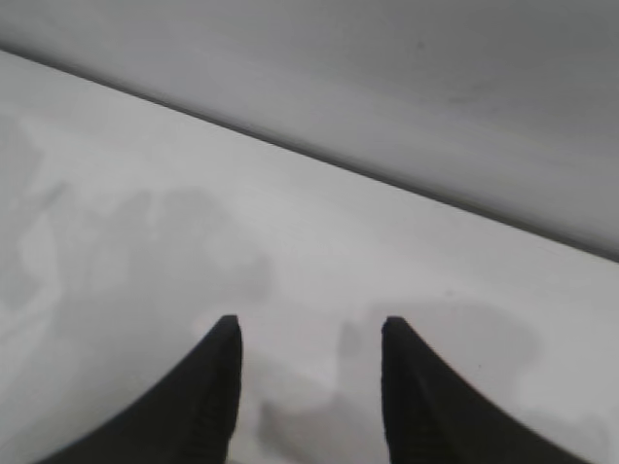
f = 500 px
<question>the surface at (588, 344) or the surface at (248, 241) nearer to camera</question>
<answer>surface at (588, 344)</answer>
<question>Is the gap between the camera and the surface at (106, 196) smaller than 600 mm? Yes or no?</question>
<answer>Yes</answer>
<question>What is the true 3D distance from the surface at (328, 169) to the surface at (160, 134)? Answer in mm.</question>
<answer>153</answer>
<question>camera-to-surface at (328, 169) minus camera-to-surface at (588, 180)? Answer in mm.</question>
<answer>86</answer>
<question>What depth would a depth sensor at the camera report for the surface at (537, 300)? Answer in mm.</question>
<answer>294</answer>
